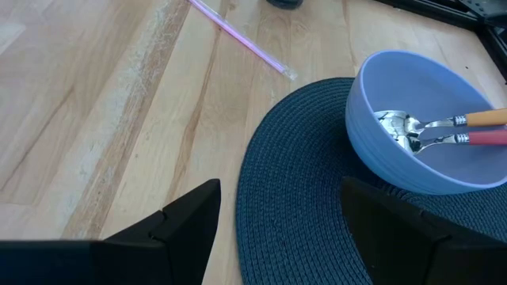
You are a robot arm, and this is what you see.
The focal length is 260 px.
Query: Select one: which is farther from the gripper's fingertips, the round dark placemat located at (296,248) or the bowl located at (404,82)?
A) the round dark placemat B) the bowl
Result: B)
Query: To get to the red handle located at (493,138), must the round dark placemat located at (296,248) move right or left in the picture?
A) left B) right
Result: B)
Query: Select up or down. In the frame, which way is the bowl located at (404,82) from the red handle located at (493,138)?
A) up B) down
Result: A)
